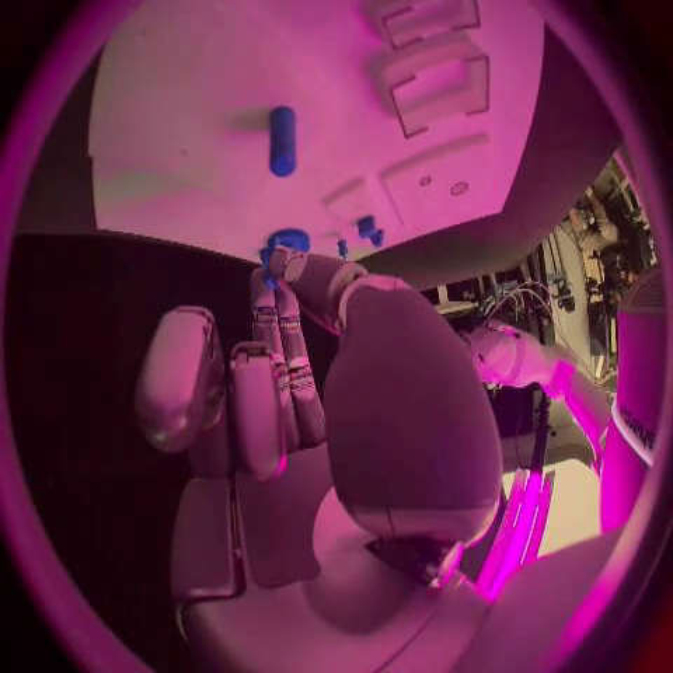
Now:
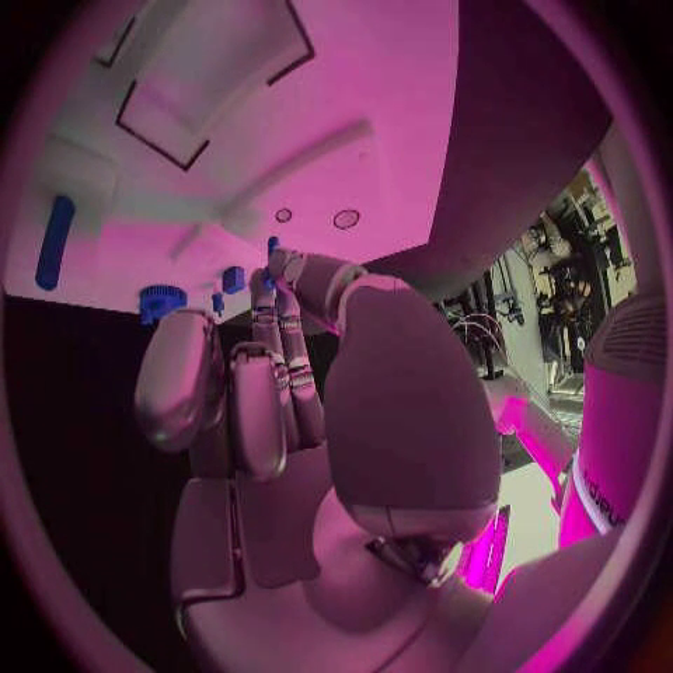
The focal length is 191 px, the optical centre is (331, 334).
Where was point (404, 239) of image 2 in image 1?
[486, 208]
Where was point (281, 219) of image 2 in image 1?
[423, 183]
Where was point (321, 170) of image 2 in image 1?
[459, 155]
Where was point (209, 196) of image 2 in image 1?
[384, 156]
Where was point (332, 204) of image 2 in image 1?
[455, 176]
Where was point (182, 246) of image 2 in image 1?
[340, 190]
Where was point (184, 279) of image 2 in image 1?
[319, 224]
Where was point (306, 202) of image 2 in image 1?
[442, 174]
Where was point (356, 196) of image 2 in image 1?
[469, 174]
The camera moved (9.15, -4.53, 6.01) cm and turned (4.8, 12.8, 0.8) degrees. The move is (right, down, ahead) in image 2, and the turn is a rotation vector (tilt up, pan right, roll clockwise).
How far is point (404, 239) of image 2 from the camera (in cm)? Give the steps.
Match in image 1: (486, 208)
Lens distortion: too large to triangulate
Depth by eye ≈ 20.1 cm
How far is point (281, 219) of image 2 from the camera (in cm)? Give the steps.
Match in image 1: (423, 183)
Lens distortion: too large to triangulate
Depth by eye ≈ 12.8 cm
